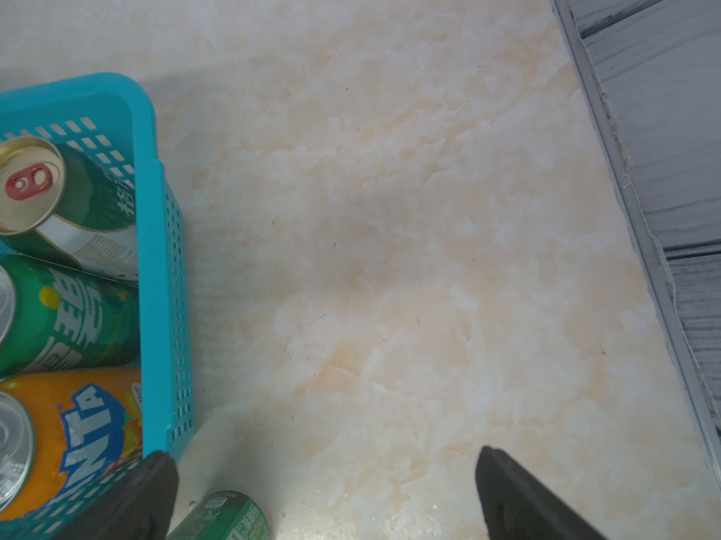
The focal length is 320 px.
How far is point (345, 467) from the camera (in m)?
0.24
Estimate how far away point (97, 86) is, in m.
0.19
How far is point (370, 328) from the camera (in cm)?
25.8
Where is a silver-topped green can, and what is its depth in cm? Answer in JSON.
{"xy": [52, 201], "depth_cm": 16.8}
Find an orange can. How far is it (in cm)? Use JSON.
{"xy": [27, 440], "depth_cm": 14.7}
